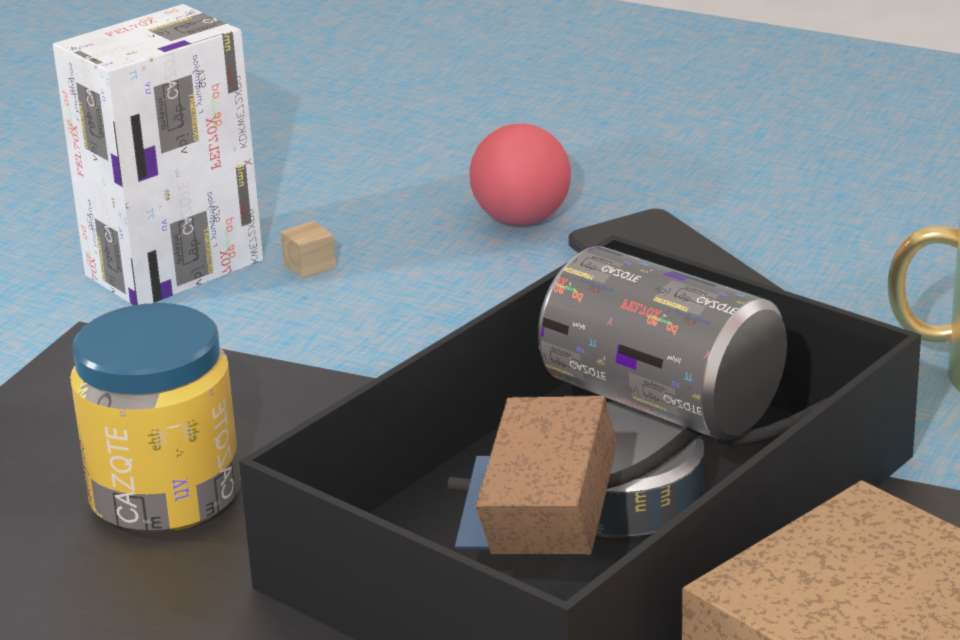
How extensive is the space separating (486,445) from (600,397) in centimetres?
16.1

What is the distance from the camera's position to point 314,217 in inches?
57.09

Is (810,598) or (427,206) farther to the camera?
(427,206)

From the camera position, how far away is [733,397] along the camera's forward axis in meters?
1.080

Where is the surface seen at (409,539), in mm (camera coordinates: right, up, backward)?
(-32, -99, -980)

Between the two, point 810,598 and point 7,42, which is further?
point 7,42

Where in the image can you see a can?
(663, 341)

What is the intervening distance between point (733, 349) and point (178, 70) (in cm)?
41.9

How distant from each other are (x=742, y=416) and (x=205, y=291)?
1.353 feet

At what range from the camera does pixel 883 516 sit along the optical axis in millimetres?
1010

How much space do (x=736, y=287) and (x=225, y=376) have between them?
0.286 m

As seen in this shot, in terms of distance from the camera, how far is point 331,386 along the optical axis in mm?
1252

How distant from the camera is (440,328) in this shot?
130.8cm

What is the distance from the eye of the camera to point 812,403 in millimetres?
1188

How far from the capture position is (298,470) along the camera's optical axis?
1.074 meters

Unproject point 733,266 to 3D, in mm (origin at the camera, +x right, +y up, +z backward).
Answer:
(158, 33, -1347)

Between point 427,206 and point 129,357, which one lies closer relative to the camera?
point 129,357

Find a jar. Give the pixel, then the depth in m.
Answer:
(155, 417), 1.086 m

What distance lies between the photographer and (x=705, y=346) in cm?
106.1
